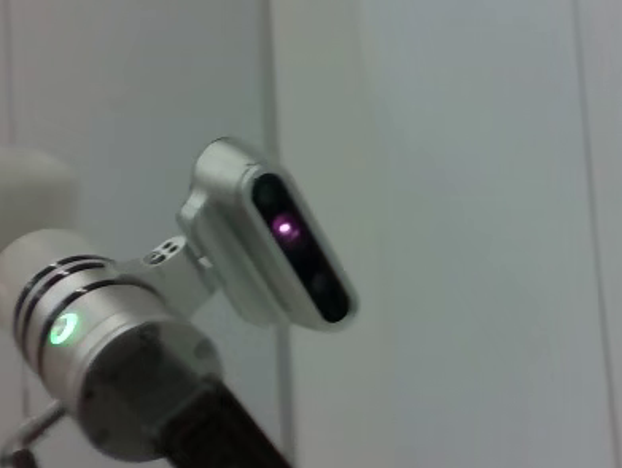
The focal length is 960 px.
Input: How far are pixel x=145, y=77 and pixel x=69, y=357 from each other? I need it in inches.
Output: about 32.0 inches
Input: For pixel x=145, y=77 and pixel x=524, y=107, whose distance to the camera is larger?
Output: pixel x=145, y=77
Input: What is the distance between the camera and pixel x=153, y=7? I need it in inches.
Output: about 45.1 inches
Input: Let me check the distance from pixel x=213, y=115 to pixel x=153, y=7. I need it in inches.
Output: about 5.6 inches
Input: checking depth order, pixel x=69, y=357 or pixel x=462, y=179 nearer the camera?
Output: pixel x=69, y=357
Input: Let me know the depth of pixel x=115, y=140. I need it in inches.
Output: about 44.4 inches
